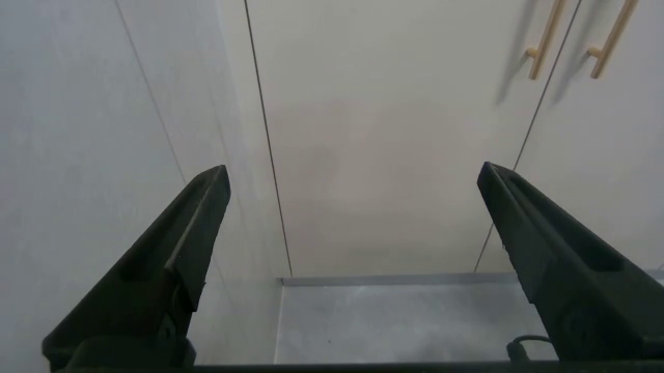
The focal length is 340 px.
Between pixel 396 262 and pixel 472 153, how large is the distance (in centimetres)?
29.8

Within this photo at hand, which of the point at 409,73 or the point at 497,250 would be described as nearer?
the point at 409,73

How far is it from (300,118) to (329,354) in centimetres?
48.2

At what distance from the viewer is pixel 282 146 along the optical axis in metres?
0.527

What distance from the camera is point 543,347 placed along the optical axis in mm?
683

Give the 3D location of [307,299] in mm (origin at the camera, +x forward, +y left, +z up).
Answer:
(764, 55, -245)

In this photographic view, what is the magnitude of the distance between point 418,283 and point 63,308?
0.725 meters

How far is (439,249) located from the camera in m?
0.704

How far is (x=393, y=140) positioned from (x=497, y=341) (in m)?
0.495

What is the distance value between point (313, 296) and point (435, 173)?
398mm

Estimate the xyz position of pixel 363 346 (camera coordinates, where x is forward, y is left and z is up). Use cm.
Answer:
(69.8, -6.6, -32.1)

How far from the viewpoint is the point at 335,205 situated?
613 mm

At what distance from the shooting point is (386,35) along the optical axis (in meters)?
0.417

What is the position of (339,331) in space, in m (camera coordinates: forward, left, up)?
(0.718, -0.017, -0.297)

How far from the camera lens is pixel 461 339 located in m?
0.703

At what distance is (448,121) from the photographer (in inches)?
19.64

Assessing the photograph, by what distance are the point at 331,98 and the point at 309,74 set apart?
0.046m

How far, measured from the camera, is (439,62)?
1.438ft

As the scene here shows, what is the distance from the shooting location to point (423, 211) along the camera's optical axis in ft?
2.066

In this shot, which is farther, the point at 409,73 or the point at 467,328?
the point at 467,328

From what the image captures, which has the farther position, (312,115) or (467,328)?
(467,328)
